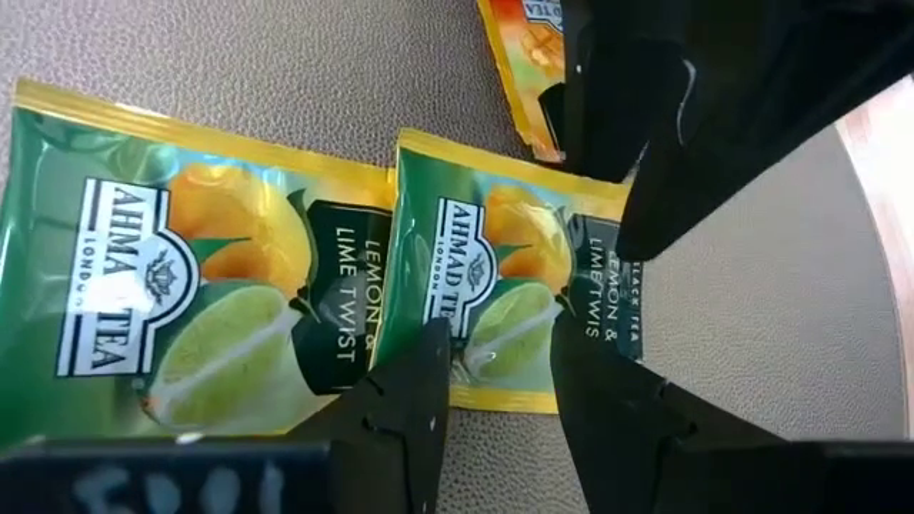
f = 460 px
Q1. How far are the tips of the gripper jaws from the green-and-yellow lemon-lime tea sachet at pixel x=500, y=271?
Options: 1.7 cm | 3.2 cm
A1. 1.7 cm

